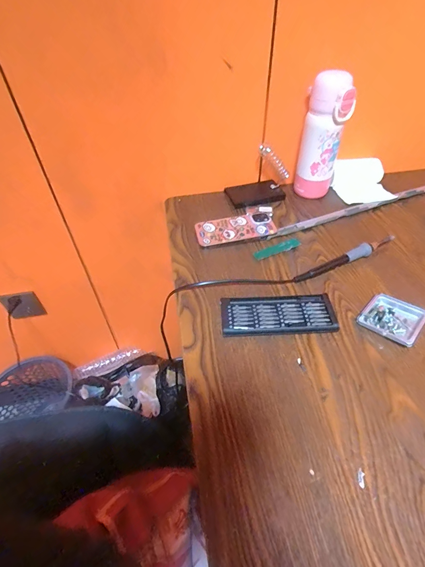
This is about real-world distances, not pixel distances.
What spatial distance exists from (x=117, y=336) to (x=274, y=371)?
82.3cm

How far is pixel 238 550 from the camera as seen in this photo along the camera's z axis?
26.7 centimetres

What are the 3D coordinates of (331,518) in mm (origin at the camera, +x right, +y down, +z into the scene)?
(108, 214, 283)

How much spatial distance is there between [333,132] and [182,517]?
639 millimetres

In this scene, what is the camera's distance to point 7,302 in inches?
31.93

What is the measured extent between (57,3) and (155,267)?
0.69 m

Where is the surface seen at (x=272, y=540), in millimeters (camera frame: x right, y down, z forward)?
(53, 225, 272)

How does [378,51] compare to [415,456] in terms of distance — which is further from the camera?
[378,51]

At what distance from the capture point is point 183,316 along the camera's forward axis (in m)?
0.45

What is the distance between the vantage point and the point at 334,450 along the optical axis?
321 mm

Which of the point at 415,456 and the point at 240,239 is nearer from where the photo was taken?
the point at 415,456

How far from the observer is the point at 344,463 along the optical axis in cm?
31.2

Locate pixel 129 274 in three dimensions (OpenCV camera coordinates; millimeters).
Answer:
(-245, -27, 918)

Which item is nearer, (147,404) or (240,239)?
(240,239)

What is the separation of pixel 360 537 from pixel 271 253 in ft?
1.23

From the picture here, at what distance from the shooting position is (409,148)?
0.73 m

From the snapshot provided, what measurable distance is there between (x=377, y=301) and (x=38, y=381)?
102.5cm

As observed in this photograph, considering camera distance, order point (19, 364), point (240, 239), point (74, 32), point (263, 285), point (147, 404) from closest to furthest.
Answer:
point (74, 32) → point (263, 285) → point (240, 239) → point (147, 404) → point (19, 364)

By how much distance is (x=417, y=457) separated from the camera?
313mm

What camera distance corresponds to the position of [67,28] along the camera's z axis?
28.8 centimetres

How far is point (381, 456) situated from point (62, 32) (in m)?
0.51

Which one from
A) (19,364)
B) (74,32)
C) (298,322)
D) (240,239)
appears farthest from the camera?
(19,364)

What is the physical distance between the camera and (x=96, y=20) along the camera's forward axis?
0.32 metres
